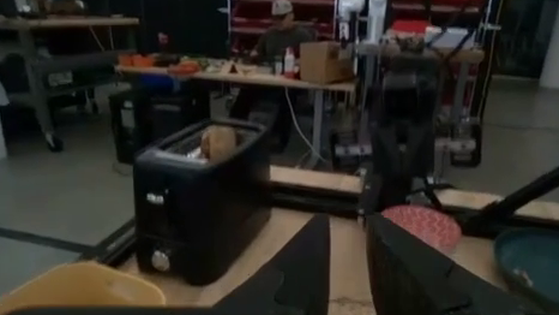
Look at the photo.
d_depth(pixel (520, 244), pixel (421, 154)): 12.8 cm
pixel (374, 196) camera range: 67.3 cm
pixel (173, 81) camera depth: 324.6 cm
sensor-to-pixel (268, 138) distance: 63.3 cm
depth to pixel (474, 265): 55.0 cm
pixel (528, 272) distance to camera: 52.8 cm
